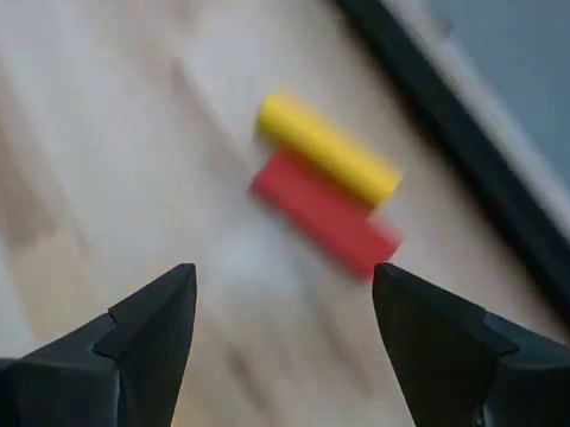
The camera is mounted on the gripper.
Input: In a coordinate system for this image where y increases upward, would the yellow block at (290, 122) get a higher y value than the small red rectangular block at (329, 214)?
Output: Yes
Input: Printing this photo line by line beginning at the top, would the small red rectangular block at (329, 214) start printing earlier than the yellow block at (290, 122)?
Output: No
